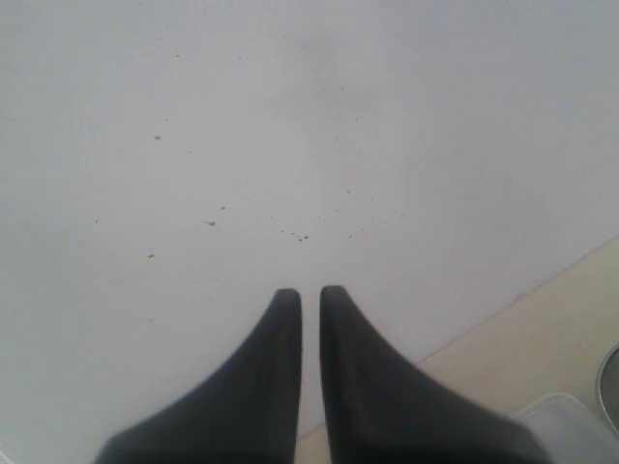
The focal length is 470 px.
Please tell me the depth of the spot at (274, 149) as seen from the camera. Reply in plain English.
The distance between the lens and the spot at (274, 149) is 64.5 centimeters.
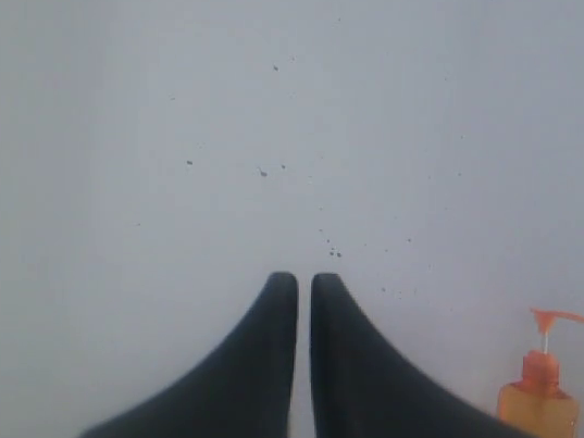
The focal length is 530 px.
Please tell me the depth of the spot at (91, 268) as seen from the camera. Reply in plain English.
The distance between the lens and the spot at (91, 268) is 63.6 centimeters.
